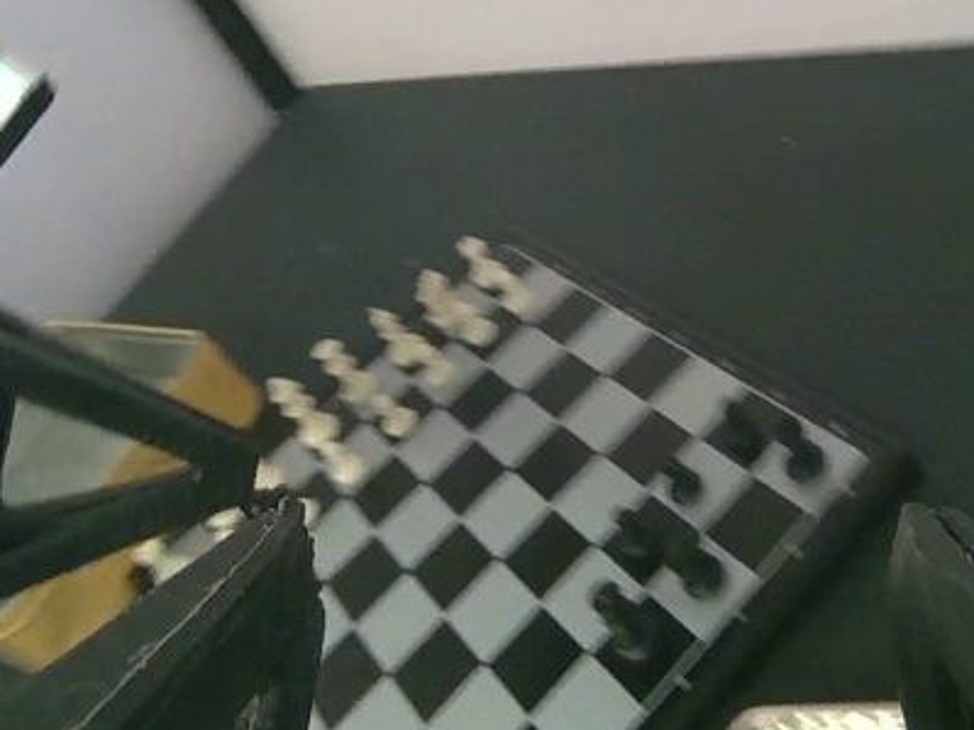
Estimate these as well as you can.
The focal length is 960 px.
> In gripper terms, how much left/right and up/down until the tool tip points at the small black-and-silver checked board seen at (474, 694)?
Left: 1.8 inches, down: 9.8 inches.
> What's the depth of the small black-and-silver checked board seen at (474, 694) in this frame?
14.4 inches.
